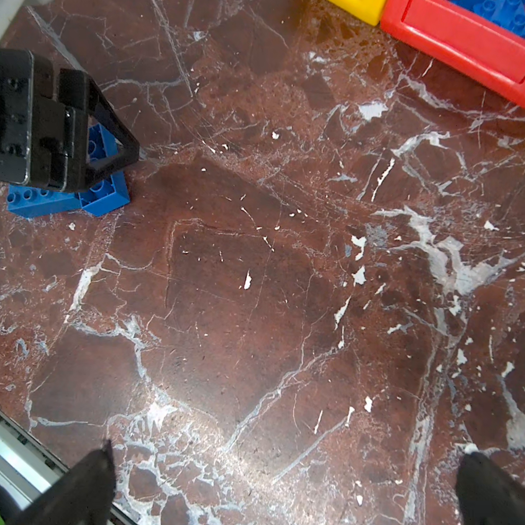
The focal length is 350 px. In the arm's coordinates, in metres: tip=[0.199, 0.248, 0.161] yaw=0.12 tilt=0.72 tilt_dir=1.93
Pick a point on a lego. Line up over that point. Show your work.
Lego: pixel (505, 12)
Spot straight below the gripper: (322, 397)
Error right in the picture ≈ 0.138 m
Error up in the picture ≈ 0.244 m
Picture right, in the arm's axes = (cos(yaw), sin(yaw)) = (cos(0.12), sin(0.12)) = (0.993, 0.120)
Picture up, in the arm's axes = (-sin(yaw), cos(yaw)) = (-0.120, 0.993)
Move = error right * picture right + error up * picture up = 0.138 * (0.993, 0.120) + 0.244 * (-0.120, 0.993) = (0.108, 0.259) m
Target = tip + move = (0.199, 0.248) + (0.108, 0.259) = (0.307, 0.507) m
Length of the move = sqrt(0.108^2 + 0.259^2) = 0.281 m
Lined up before moving (within 0.02 m)? 0.281 >= 0.02, so no
